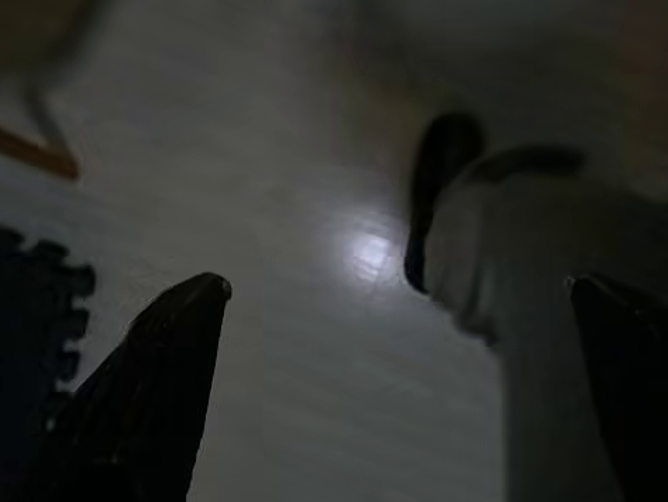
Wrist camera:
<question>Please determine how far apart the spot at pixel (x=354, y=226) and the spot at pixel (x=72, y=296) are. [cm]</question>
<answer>36.8 cm.</answer>
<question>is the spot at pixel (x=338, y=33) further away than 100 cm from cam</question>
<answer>No.</answer>
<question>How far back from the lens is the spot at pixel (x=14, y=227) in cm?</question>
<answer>69.4 cm.</answer>
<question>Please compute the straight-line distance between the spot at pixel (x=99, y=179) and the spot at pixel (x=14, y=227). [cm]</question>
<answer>12.6 cm.</answer>
